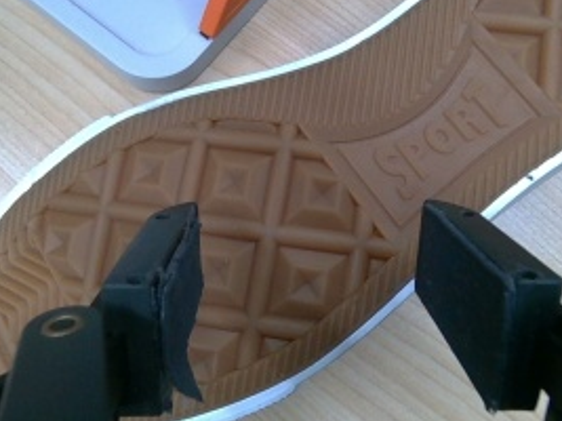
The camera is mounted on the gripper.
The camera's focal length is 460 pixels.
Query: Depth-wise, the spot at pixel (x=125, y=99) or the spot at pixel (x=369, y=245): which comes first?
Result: spot at pixel (x=369, y=245)
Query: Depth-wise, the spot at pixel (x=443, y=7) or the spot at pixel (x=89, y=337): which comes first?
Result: spot at pixel (x=89, y=337)
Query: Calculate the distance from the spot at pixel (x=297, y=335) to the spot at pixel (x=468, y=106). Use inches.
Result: 3.0
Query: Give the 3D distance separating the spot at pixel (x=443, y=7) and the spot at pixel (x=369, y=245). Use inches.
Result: 2.7
